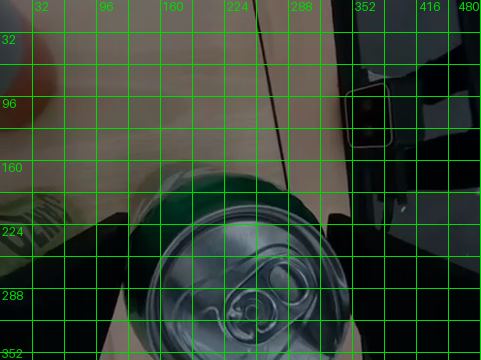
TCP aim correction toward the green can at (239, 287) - 1 millimetre to the right, 3 millimetres down
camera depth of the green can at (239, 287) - 89 millimetres
